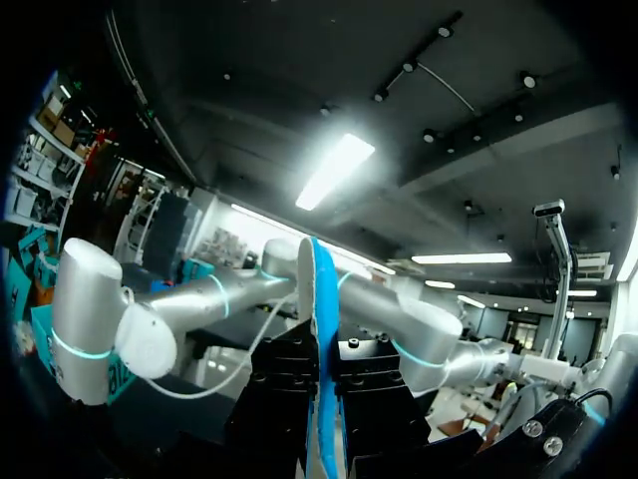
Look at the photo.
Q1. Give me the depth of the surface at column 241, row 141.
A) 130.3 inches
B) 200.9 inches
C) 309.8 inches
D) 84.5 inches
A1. A) 130.3 inches

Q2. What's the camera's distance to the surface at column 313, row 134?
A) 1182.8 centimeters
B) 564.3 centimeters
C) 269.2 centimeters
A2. C) 269.2 centimeters

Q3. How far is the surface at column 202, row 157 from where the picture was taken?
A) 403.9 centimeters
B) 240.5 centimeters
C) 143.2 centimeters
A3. A) 403.9 centimeters

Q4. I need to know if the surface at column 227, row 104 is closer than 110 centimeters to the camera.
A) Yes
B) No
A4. B) No

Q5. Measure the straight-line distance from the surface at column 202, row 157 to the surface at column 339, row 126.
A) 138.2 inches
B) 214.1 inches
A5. A) 138.2 inches

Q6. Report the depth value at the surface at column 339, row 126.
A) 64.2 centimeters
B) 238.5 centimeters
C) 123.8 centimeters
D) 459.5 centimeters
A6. B) 238.5 centimeters

